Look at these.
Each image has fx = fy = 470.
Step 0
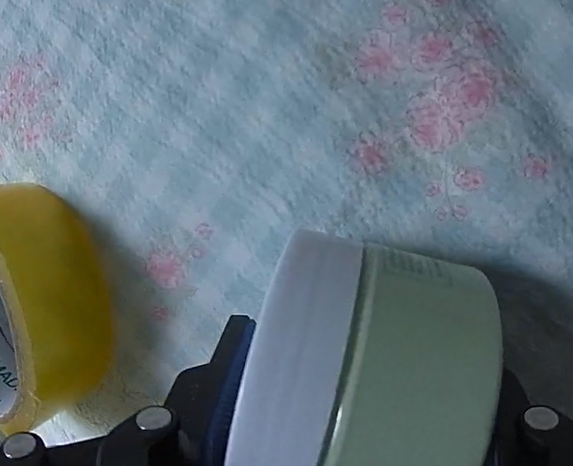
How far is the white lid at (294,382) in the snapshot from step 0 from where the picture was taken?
7.6cm.

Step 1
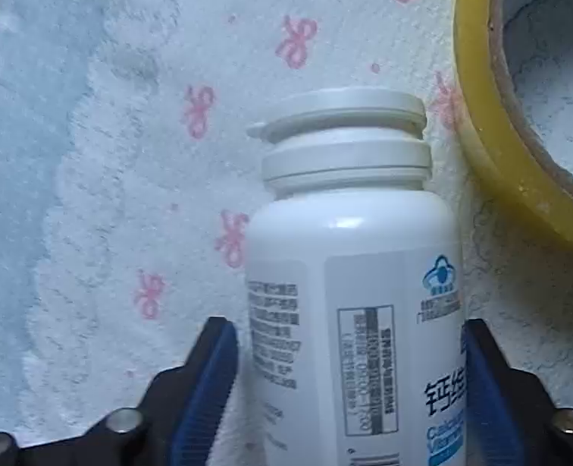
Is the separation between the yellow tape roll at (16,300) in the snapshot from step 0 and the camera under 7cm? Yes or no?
No.

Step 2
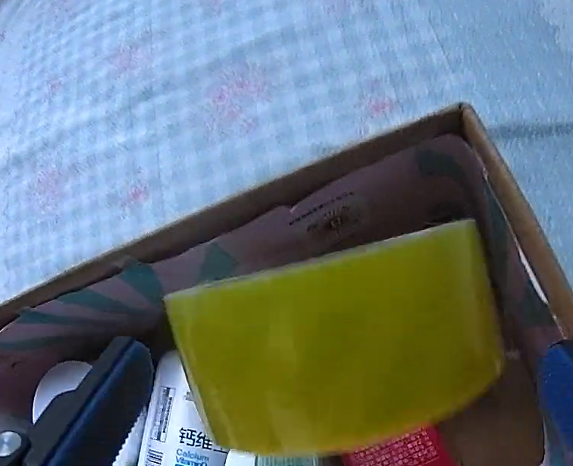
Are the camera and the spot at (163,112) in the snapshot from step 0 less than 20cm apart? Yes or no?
Yes.

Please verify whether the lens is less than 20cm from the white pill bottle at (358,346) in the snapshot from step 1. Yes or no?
Yes.

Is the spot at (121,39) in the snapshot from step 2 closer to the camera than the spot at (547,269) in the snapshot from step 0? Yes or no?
No.

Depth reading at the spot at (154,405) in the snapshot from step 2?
19.6cm.

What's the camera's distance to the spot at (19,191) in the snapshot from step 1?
15.8cm.

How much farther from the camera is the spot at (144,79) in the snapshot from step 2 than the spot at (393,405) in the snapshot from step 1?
23.0cm.

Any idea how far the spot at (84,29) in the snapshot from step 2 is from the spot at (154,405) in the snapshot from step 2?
32.8cm.

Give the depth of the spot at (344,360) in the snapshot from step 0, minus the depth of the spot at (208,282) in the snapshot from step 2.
-11.1cm.

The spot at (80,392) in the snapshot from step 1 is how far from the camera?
15.1cm.

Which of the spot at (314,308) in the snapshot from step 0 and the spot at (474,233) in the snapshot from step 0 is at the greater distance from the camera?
The spot at (474,233) in the snapshot from step 0.

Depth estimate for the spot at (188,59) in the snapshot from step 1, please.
13.3cm.

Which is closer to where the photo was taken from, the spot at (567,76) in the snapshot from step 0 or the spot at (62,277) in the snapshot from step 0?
The spot at (567,76) in the snapshot from step 0.

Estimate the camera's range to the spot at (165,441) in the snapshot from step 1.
7.6cm.

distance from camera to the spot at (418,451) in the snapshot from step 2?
16.1cm.

